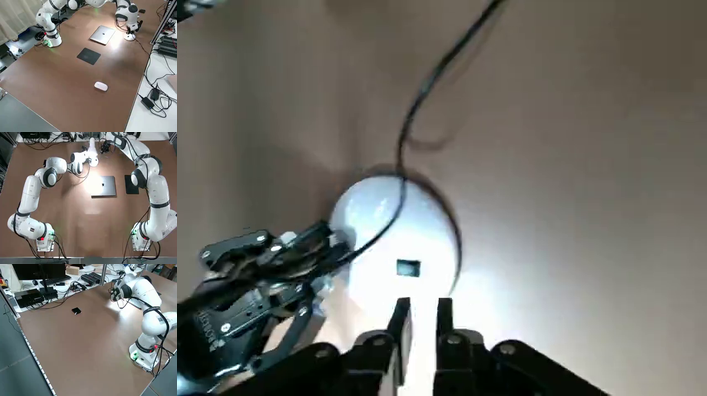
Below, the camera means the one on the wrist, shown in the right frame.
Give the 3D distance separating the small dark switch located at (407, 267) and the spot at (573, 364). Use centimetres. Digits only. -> 15.3
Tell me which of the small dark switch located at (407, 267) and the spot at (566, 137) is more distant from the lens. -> small dark switch located at (407, 267)
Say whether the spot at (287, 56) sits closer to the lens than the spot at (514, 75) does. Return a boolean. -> False
